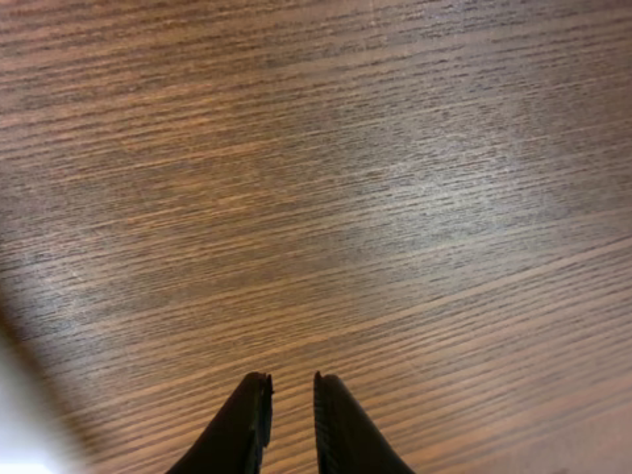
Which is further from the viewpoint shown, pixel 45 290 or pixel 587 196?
pixel 587 196

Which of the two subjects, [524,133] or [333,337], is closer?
[524,133]

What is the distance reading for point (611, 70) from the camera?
0.14m

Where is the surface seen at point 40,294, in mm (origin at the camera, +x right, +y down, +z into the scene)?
(-78, 16, 116)

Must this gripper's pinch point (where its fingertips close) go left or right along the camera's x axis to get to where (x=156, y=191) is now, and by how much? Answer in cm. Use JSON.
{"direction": "left", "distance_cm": 3.7}

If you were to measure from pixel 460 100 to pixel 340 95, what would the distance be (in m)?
0.04

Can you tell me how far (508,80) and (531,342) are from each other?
13.1cm

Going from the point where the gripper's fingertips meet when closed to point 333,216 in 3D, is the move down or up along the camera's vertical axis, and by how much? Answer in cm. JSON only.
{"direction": "up", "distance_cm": 4.1}

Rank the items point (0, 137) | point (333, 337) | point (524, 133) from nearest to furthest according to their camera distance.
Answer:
point (0, 137) → point (524, 133) → point (333, 337)

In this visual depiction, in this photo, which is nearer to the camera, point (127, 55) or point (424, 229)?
point (127, 55)

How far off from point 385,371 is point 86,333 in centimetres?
11.7

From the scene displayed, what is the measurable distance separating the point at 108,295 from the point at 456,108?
116mm

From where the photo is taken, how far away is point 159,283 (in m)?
0.13

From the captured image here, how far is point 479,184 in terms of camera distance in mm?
146

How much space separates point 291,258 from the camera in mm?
137

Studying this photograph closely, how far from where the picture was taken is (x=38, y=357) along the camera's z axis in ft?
0.41

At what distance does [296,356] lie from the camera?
16.1 cm

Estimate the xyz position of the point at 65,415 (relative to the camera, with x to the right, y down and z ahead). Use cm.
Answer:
(-8.6, 6.1, 14.1)

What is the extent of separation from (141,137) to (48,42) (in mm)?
27

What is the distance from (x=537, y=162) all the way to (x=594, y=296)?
91mm

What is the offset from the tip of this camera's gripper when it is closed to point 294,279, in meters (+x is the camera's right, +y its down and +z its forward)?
(-0.002, -0.020, 0.047)

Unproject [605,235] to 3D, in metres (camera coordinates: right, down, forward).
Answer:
(0.118, -0.001, 0.181)

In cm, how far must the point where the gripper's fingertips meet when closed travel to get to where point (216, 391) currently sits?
7.4

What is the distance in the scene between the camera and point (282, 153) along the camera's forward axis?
0.386ft

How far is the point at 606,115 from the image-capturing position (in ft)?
0.48

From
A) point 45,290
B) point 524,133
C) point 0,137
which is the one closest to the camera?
point 0,137

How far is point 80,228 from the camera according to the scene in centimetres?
11.0
